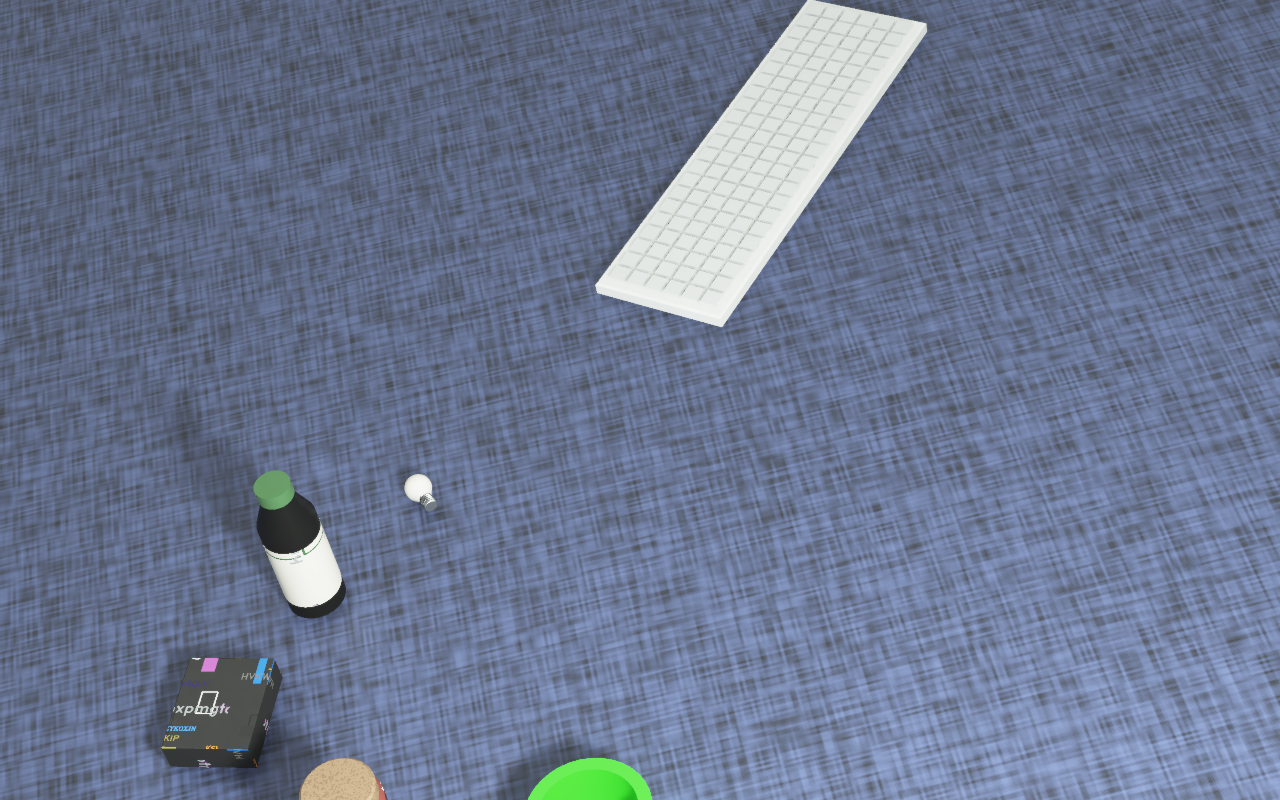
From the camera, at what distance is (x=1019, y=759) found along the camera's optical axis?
186.5cm

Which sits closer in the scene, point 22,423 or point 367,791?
point 367,791

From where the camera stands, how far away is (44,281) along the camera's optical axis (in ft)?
7.977

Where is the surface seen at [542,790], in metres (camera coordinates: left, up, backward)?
(0.072, -0.289, -1.859)

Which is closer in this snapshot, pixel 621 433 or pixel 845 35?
pixel 621 433

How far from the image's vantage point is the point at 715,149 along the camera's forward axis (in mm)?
2374

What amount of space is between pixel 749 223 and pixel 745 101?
0.572 feet

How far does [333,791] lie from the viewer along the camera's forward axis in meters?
1.828

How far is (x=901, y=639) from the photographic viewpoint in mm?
1960

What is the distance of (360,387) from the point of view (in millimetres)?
2256

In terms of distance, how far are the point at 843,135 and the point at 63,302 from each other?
762 millimetres

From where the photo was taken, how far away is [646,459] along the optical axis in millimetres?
2137

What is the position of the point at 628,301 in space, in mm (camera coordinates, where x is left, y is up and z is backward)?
(10, 89, -2272)

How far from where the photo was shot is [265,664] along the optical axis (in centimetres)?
201.6

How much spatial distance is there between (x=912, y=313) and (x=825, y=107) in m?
0.281

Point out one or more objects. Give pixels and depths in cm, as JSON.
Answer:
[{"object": "box", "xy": [222, 712], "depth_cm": 198.9}, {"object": "bulb", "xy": [420, 491], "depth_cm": 212.9}]

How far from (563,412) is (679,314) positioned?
0.477 feet

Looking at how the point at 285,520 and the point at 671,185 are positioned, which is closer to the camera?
the point at 285,520
